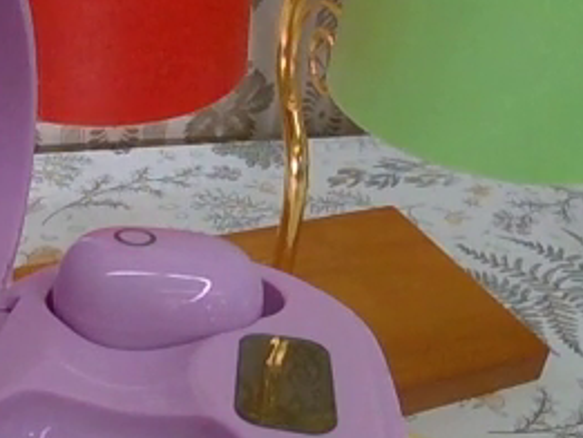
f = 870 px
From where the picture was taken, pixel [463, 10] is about 186mm away.
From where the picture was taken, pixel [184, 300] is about 82mm away.
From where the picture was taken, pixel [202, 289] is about 83mm away.
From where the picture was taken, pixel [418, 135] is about 202mm away.
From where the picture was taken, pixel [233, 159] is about 540mm away.
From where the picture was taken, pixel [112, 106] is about 202mm away.
